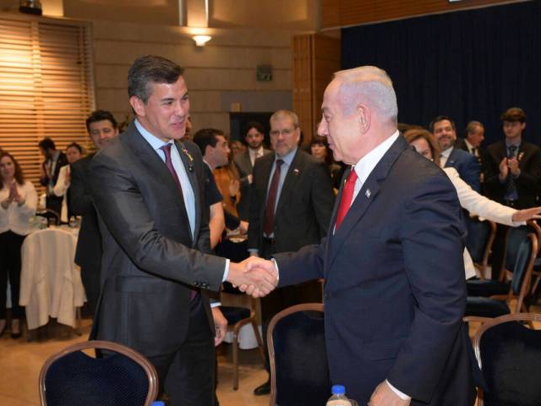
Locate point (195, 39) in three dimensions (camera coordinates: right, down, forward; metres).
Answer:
(-1.37, -2.99, 11.94)

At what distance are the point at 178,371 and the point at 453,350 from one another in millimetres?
1118

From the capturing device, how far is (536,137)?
11.2 metres

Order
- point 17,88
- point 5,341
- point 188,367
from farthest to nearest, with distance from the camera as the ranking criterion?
point 17,88 → point 5,341 → point 188,367

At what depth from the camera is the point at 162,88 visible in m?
2.44

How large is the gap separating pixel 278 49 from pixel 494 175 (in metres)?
6.54

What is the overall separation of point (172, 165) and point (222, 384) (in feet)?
8.65

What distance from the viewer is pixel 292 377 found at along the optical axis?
2.59 m

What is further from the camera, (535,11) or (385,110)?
(535,11)

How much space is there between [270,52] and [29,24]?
4594 mm

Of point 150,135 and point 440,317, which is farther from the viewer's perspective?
point 150,135

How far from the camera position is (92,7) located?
10.4 metres

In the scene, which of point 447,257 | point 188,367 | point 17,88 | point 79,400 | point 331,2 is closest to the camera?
point 447,257

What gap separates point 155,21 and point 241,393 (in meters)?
7.98

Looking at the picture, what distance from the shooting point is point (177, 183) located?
251cm

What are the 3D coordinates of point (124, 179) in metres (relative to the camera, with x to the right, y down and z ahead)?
(-0.53, -0.08, 2.37)

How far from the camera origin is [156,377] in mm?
2185

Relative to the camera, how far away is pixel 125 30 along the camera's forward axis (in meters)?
11.4

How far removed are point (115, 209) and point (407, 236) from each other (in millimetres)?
1099

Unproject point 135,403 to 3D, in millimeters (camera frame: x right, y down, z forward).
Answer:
(-452, 673, 2193)

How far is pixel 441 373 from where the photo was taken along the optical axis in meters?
1.89

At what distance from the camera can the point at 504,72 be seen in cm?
1149

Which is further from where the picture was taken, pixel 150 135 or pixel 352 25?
pixel 352 25
